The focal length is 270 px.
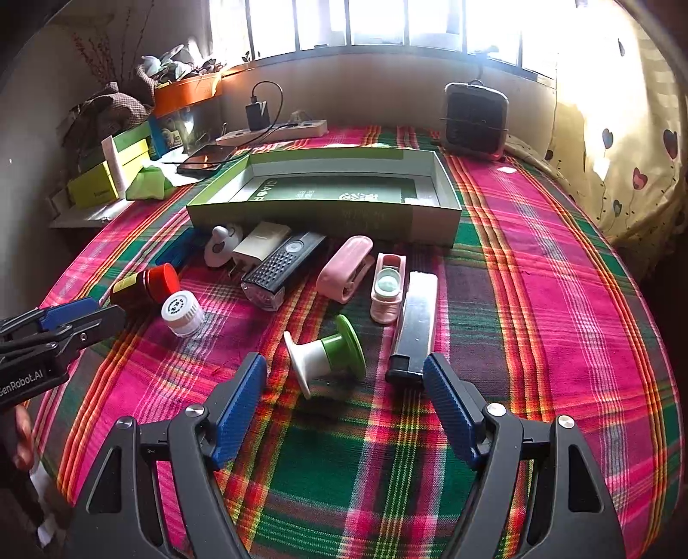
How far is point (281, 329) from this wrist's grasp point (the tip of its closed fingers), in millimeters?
46

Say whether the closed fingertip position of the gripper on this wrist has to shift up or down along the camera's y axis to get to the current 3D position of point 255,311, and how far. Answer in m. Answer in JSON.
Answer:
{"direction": "up", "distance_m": 0.022}

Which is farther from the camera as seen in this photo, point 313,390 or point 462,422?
point 313,390

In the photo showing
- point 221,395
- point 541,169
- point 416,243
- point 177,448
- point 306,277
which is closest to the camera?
point 177,448

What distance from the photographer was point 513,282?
170 mm

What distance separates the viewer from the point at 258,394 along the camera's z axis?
10.2 cm

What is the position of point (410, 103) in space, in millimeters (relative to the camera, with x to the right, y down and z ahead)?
(162, -436, 499)

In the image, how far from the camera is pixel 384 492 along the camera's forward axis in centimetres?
8.9

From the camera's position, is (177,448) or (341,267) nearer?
(177,448)

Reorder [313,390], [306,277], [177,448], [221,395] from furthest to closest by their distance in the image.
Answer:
[306,277] → [313,390] → [221,395] → [177,448]

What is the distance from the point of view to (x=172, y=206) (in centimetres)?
30.5

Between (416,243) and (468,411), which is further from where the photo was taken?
(416,243)

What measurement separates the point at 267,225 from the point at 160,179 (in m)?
0.27

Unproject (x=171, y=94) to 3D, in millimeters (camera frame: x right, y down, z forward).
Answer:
(-426, -484, 420)

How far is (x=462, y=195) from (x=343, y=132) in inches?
13.54

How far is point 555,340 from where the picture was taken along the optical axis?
131 mm

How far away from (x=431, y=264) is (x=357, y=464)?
14.3 centimetres

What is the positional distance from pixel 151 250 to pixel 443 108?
47.3 cm

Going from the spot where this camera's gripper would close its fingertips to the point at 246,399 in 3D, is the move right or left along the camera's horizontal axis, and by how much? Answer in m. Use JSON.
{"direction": "left", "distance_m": 0.037}

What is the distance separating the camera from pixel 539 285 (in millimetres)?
166

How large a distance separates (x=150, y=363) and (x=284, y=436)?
0.11 meters

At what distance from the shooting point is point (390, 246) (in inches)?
7.98

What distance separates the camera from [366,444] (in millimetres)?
104

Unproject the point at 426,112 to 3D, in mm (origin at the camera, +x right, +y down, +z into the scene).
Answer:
(199, -417, 503)

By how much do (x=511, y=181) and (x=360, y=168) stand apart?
23.1 centimetres

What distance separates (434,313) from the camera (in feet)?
0.48

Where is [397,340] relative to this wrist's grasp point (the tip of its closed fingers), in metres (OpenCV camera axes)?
(0.027, -0.009, 0.005)
